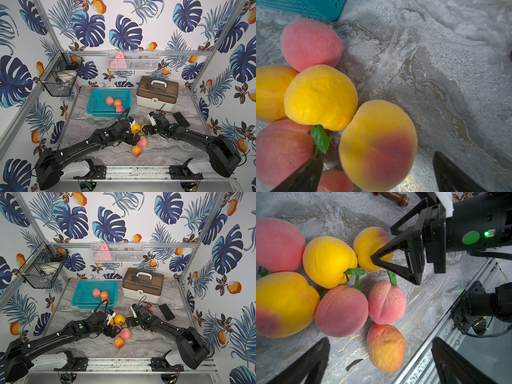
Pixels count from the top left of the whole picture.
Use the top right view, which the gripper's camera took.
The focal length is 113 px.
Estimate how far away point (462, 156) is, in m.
0.131
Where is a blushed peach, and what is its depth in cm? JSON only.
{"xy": [377, 145], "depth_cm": 8.8}
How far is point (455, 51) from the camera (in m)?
0.147
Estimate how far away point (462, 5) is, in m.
0.151
